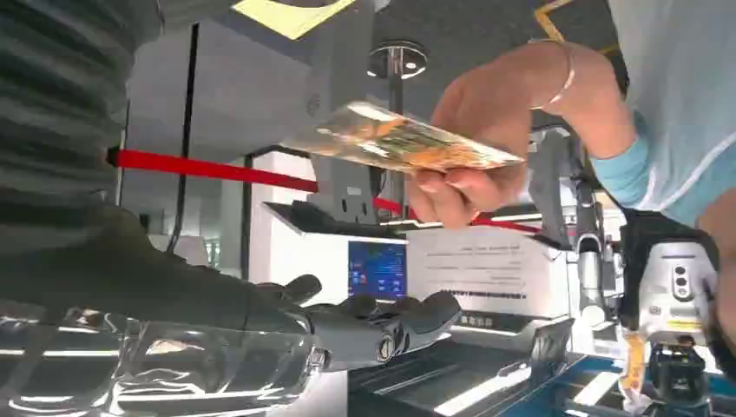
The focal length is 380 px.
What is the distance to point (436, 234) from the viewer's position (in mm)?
8241

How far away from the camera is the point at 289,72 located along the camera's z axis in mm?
2191

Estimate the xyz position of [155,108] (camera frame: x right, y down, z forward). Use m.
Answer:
(-1.501, -0.729, 2.628)

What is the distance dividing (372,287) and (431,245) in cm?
193.7

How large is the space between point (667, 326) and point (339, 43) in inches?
65.04

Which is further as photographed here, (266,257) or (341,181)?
(266,257)

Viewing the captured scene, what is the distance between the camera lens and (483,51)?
2.015m

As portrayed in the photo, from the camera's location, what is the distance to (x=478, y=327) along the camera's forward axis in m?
7.420

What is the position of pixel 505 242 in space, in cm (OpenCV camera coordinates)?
(265.4, 60.6, 727.3)

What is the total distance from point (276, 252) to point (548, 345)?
347.0cm

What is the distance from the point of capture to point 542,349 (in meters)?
4.401

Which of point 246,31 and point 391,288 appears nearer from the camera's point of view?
point 246,31

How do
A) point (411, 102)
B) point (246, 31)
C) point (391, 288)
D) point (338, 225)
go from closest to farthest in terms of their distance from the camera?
point (338, 225) → point (246, 31) → point (411, 102) → point (391, 288)

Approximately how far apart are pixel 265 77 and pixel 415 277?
684.4cm

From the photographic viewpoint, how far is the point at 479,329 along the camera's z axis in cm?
740.9

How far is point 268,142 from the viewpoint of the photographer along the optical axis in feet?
11.042

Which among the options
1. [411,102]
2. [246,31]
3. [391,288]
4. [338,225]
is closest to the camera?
[338,225]

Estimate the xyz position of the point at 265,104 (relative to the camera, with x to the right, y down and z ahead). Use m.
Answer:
(-0.721, -0.744, 2.610)

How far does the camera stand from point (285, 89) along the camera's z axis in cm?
240.8

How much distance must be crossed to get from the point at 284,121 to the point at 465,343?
6393mm

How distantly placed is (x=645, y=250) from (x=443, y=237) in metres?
6.686

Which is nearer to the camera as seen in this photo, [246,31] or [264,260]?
[246,31]

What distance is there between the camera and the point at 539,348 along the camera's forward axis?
170.82 inches
